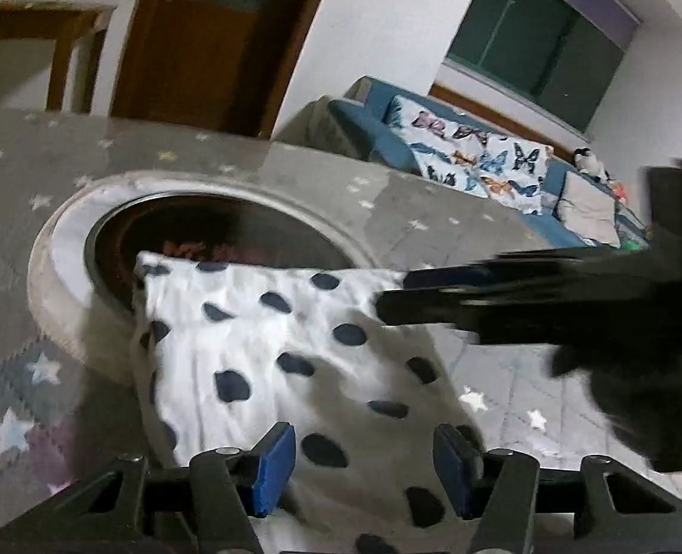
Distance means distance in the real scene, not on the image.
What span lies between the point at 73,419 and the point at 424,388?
0.187 meters

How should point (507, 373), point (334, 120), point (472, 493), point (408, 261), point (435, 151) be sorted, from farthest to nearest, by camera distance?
point (435, 151), point (334, 120), point (408, 261), point (507, 373), point (472, 493)

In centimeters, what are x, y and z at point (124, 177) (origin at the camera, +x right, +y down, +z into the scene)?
(-22.1, -10.7, 41.0)

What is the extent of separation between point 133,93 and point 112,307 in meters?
2.256

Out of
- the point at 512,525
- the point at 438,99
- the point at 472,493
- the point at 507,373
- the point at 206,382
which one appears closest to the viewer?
the point at 512,525

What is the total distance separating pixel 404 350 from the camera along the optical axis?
0.874ft

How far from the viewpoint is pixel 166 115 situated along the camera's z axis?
2231 millimetres

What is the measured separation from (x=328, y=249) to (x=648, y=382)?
311 millimetres

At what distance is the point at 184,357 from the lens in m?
0.193

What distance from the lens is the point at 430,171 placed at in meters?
2.130

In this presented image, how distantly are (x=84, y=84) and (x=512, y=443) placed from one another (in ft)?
7.698

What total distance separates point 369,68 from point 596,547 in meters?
2.469

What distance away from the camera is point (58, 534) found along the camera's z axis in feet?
0.178

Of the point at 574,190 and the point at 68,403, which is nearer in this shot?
the point at 68,403

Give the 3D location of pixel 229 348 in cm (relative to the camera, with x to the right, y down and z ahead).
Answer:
(-5.6, 3.5, 21.5)

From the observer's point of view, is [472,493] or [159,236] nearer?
[472,493]

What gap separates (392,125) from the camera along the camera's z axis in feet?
7.196

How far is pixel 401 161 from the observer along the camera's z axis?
63.87 inches

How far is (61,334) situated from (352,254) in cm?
28.3

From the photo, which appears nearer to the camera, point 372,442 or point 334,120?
point 372,442

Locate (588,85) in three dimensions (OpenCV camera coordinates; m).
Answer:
(2.166, -1.793, 3.276)

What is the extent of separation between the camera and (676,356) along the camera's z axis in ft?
0.518

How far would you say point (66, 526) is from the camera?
0.188 ft
